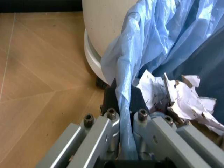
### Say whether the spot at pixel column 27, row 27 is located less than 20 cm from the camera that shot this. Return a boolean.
false

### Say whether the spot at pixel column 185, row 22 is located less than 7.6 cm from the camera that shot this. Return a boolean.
false

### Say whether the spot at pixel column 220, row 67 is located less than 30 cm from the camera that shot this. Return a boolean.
true

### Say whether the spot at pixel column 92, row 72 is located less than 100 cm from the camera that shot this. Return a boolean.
true

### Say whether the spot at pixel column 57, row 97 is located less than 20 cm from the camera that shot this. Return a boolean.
false

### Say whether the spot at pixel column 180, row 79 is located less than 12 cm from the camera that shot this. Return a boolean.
false

